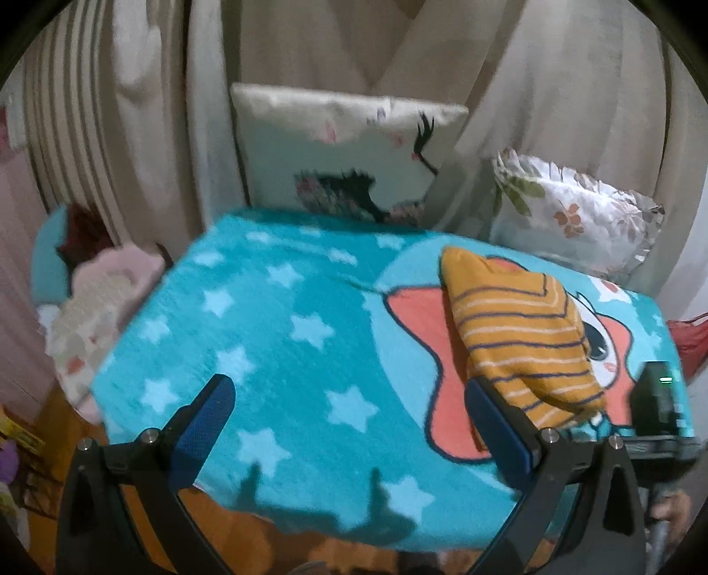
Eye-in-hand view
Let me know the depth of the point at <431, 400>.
285 millimeters.
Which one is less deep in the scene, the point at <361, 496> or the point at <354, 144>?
The point at <361, 496>.
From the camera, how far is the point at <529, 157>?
368 millimeters.
